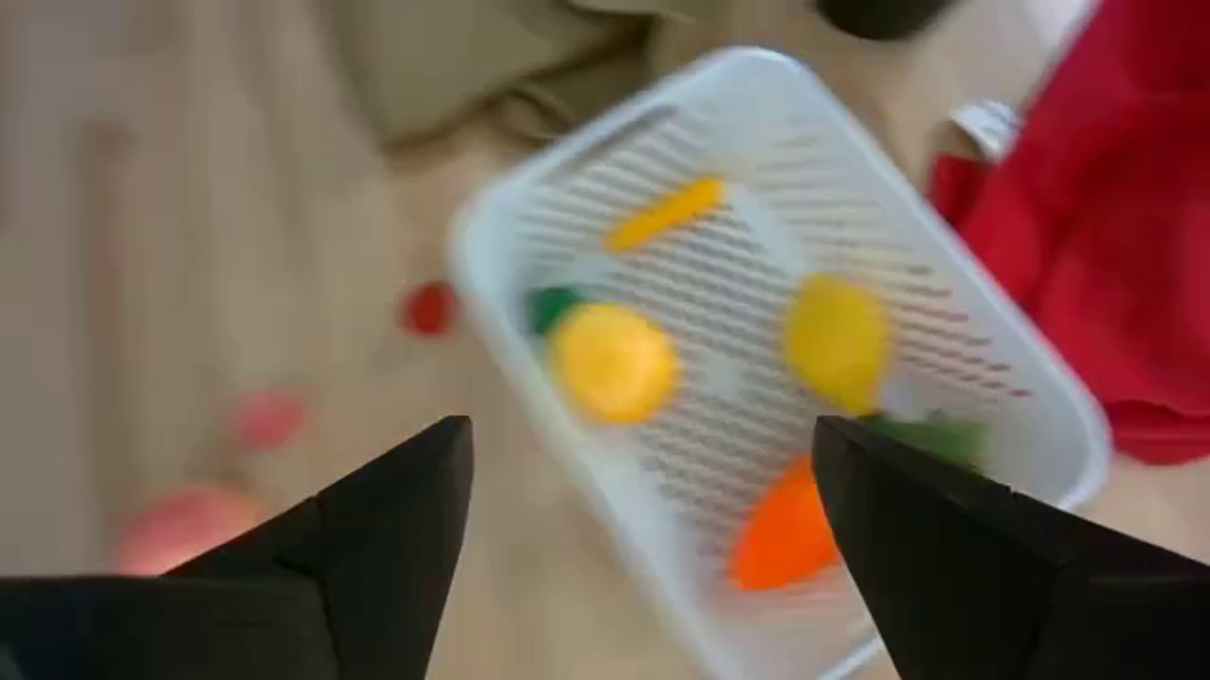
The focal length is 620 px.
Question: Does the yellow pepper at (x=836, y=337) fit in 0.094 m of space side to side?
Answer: yes

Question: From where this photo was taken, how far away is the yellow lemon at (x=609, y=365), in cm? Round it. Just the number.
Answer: 25

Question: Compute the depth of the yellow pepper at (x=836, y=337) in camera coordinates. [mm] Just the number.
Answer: 253

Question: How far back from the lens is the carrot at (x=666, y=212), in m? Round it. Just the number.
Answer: 0.30

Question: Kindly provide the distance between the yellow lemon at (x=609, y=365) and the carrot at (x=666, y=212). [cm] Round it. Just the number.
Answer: 9

